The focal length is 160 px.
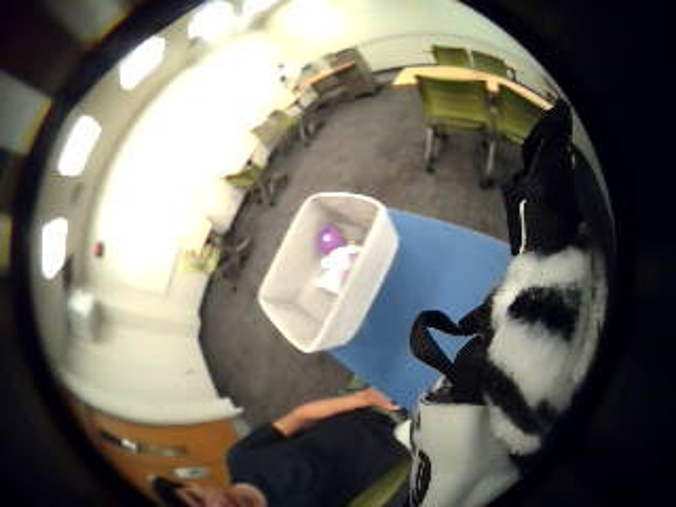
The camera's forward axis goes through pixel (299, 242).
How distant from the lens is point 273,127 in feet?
7.266

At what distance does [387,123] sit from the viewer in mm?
1519

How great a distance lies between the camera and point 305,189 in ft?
6.262

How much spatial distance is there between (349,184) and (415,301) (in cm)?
141.8

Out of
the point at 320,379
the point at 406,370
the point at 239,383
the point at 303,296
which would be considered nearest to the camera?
the point at 406,370

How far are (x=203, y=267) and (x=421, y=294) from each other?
2483mm

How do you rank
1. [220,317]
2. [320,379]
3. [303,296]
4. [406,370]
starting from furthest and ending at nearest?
[220,317] → [320,379] → [303,296] → [406,370]

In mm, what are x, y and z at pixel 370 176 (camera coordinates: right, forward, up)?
(663, 1410, 628)

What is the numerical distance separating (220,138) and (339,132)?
5.850 ft

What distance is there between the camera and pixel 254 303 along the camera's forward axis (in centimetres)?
175.4

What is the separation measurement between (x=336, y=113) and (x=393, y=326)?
10.067 feet

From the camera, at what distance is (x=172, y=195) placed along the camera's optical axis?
191.6cm

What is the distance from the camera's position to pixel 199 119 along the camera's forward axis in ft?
5.944

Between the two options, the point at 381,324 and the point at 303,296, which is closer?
the point at 381,324

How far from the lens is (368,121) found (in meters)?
1.727

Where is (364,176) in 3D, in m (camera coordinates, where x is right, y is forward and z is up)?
(0.617, 1.455, 0.642)

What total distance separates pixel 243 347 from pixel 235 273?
997 mm

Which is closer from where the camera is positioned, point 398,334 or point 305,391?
point 398,334

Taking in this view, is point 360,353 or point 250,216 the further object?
point 250,216

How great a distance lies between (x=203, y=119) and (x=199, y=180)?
0.972m

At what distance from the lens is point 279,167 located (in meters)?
2.502

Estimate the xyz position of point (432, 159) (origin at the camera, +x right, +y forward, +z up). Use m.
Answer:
(1.092, 1.026, 0.694)

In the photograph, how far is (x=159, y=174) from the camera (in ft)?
5.627
